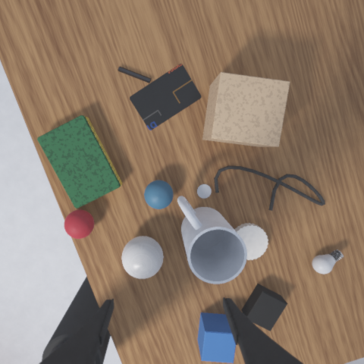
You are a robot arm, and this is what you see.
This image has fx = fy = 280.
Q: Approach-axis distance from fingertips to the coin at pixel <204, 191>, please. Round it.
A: approx. 28 centimetres
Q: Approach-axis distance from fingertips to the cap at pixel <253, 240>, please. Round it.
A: approx. 26 centimetres
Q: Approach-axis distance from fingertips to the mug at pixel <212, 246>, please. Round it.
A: approx. 27 centimetres
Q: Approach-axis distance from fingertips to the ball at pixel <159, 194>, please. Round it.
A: approx. 24 centimetres
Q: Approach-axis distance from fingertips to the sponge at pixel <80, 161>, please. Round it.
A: approx. 25 centimetres
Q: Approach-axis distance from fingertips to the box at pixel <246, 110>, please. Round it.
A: approx. 21 centimetres
